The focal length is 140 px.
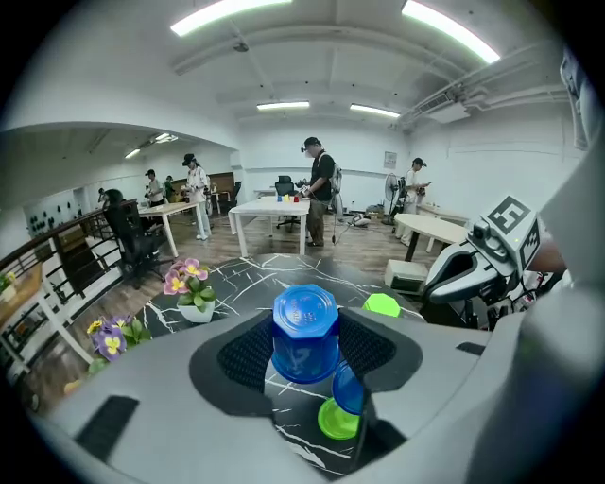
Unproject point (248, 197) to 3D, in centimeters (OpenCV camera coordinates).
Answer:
(-184.5, -145.4, 448.3)

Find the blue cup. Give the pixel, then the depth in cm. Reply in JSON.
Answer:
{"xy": [304, 333], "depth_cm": 8.0}

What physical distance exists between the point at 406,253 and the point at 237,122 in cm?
550.1

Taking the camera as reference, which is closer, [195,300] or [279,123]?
[195,300]

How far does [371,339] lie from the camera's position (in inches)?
2.35

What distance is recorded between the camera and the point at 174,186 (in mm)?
3705

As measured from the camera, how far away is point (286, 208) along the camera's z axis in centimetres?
145.3

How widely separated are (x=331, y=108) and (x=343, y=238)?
3580mm

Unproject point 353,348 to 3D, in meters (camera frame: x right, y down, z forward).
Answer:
(0.030, 0.066, 0.073)

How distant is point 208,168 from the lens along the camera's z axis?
155.21 inches

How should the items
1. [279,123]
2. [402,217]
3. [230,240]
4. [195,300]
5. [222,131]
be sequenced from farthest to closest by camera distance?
[279,123] > [222,131] > [230,240] > [402,217] > [195,300]

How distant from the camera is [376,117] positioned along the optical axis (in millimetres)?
3123

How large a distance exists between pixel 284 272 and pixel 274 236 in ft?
7.477

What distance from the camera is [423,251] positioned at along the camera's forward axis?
219.5 cm

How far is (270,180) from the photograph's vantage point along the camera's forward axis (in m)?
4.249

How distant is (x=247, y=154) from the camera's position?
3.933 meters

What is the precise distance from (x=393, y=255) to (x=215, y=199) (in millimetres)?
5128

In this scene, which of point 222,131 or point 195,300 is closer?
point 195,300
